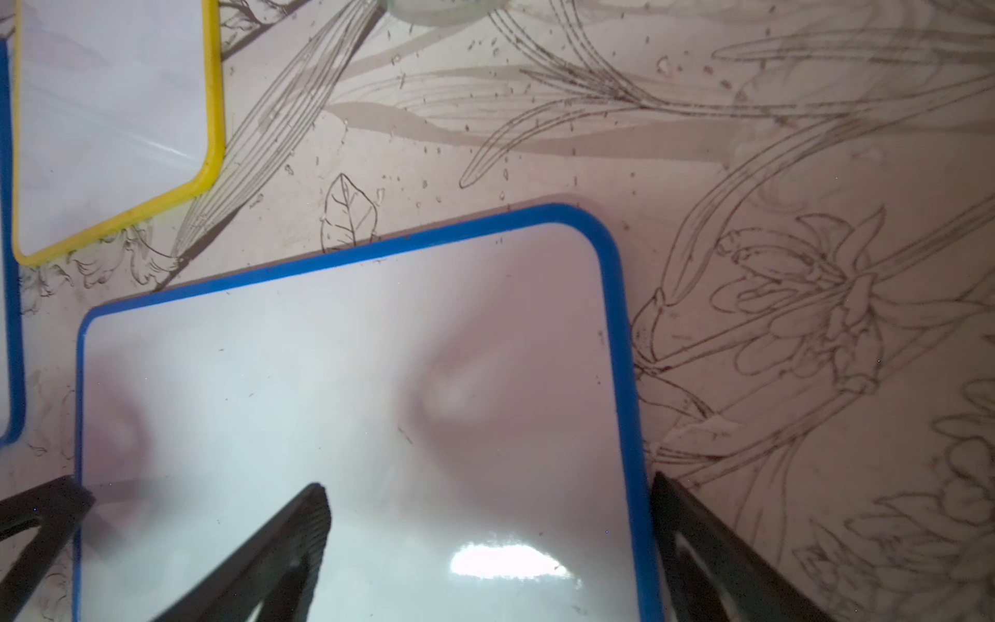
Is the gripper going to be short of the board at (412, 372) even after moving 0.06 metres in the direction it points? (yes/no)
no
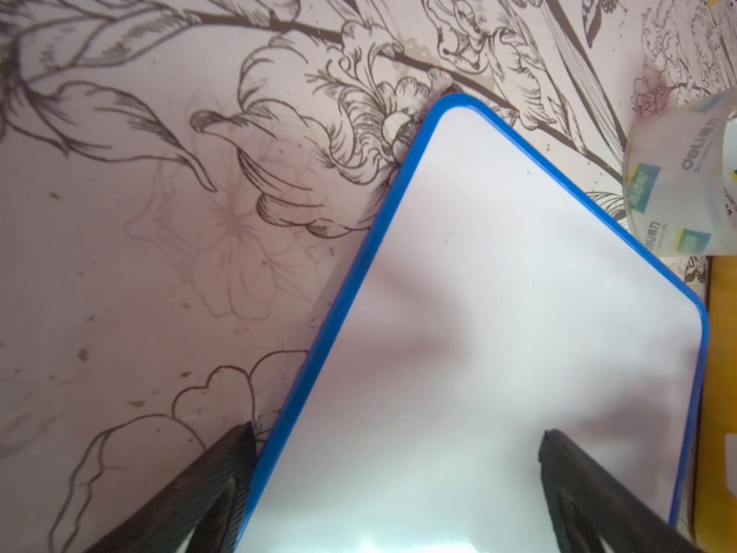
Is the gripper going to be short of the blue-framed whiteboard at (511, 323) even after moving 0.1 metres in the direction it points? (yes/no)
no
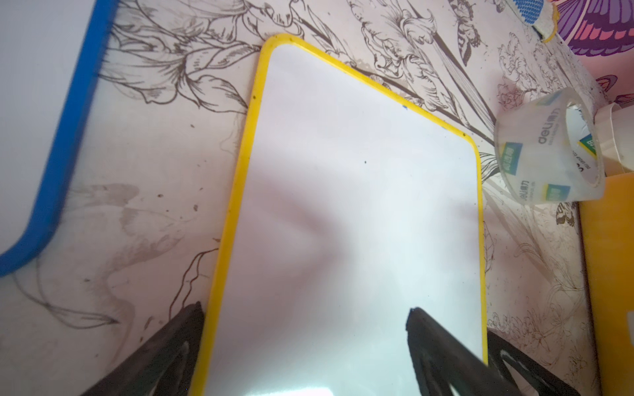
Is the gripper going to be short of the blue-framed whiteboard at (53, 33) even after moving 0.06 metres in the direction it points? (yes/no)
no
